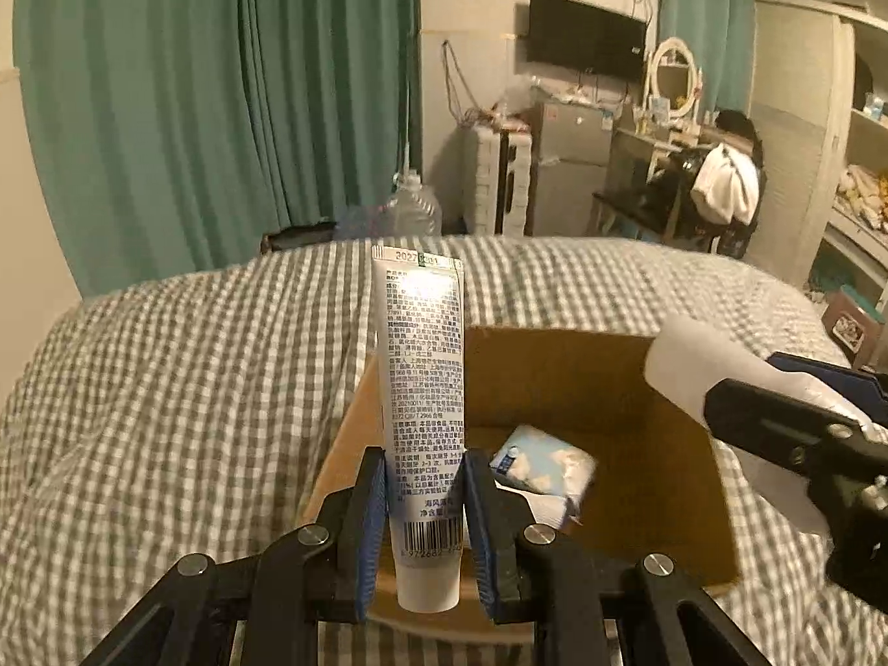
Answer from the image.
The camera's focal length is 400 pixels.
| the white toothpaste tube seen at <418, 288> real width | 2.3 cm. |
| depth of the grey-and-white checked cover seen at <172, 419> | 33.5 cm. |
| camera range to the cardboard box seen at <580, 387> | 29.0 cm. |
